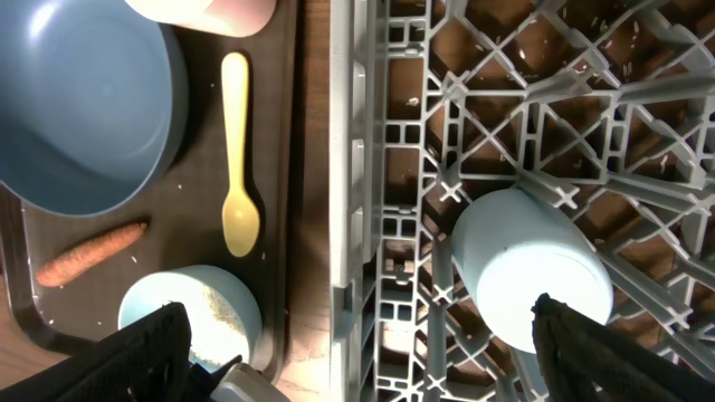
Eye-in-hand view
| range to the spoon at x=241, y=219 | 297mm. |
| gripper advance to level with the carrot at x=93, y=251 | 198mm. |
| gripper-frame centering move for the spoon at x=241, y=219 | 93mm left / 67mm down. |
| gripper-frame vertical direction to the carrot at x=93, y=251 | Down. |
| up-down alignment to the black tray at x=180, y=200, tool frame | 60mm down. |
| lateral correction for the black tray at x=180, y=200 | 152mm left. |
